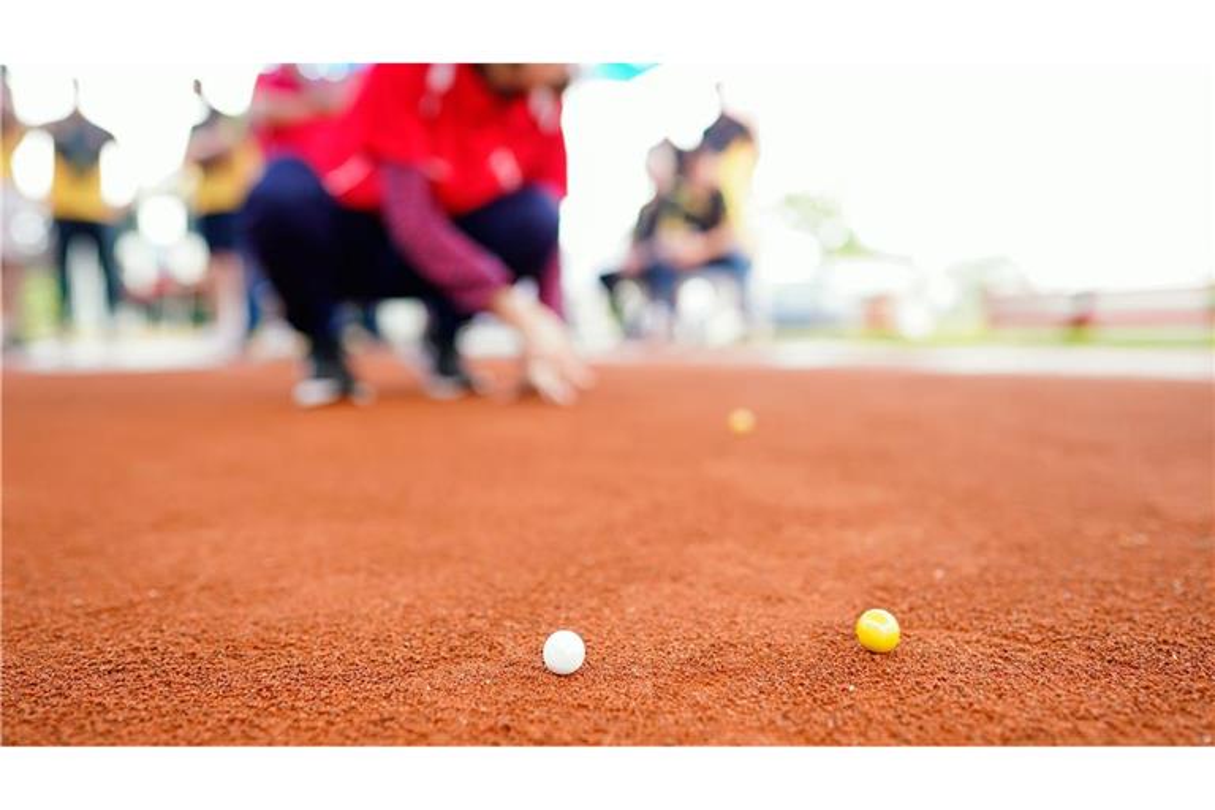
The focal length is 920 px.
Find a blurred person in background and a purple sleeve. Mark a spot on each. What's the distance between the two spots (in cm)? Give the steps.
Blurred person in background: pixel (427, 222), depth: about 193.3 cm
Purple sleeve: pixel (439, 241), depth: about 192.8 cm
Difference in the image plane: about 4.7 cm
Depth difference = 193.3 - 192.8 = 0.5 cm
Distance = sqrt(difference in the image plane^2 + depth difference^2) = sqrt(4.7^2 + 0.5^2) = 4.7 cm
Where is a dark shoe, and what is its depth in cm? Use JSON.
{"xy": [328, 382], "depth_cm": 217.4}
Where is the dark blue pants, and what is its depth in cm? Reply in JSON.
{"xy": [367, 250], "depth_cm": 221.8}
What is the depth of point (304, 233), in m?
2.065
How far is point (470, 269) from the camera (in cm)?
193.5
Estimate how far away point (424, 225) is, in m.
1.932
